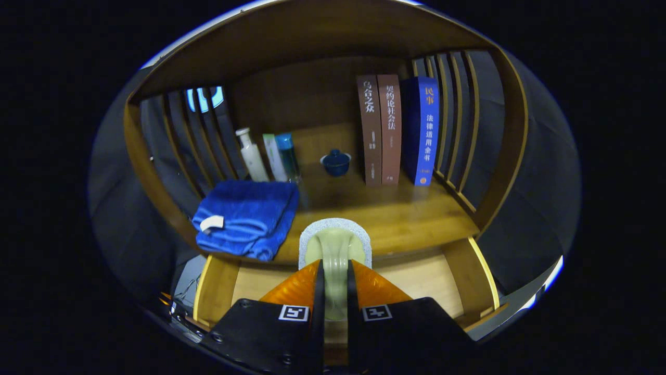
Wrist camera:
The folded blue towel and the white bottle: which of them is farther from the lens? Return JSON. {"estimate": "white bottle"}
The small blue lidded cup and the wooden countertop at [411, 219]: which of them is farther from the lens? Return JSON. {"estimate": "small blue lidded cup"}
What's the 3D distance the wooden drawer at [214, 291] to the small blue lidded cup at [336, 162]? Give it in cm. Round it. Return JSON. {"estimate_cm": 45}
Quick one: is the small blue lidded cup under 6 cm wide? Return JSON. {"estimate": false}
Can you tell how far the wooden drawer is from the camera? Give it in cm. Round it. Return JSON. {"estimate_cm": 22}
